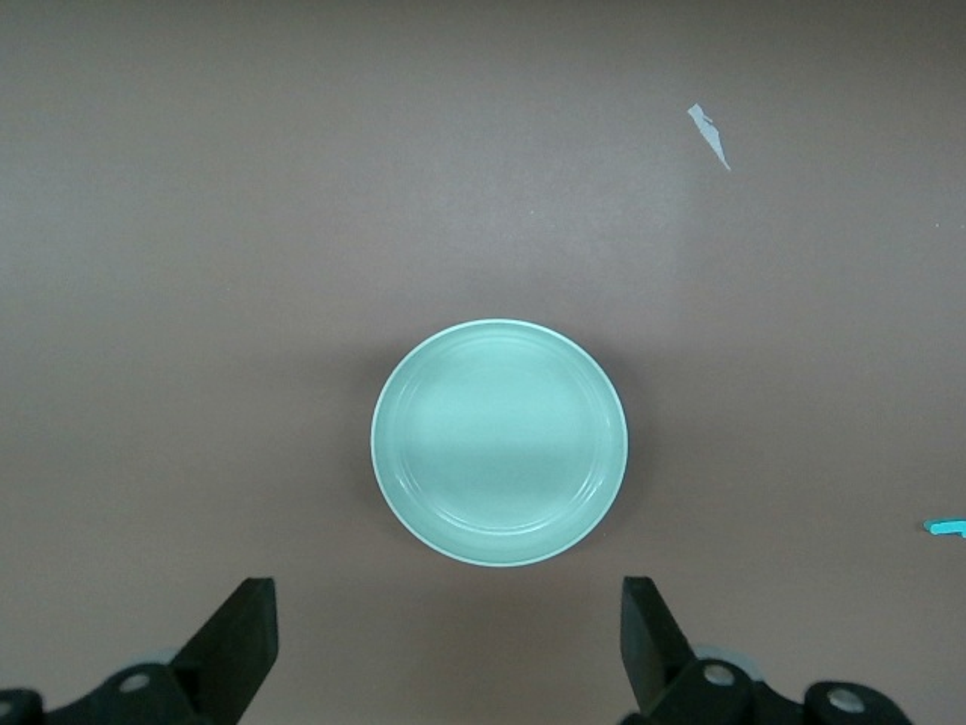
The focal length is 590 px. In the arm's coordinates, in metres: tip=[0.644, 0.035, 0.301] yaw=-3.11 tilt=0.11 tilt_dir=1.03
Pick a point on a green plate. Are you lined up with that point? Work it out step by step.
Green plate: at (501, 429)
Where the gripper would land: (498, 376)
Gap right in the picture ≈ 0.003 m
Gap up in the picture ≈ -0.044 m
Picture right, in the arm's axes = (cos(yaw), sin(yaw)) = (cos(-3.11), sin(-3.11)) = (-1.000, -0.032)
Picture up, in the arm's axes = (-sin(yaw), cos(yaw)) = (0.032, -1.000)
Move = gap right × picture right + gap up × picture up = 0.003 × (-1.000, -0.032) + (-0.044) × (0.032, -1.000) = (-0.004, 0.044) m
Goal = tip + move = (0.644, 0.035) + (-0.004, 0.044) = (0.640, 0.079) m
Distance to move = √((-0.004)² + 0.044²) = 0.044 m
Lined up (within 0.02 m)? 0.044 ≥ 0.02, so no
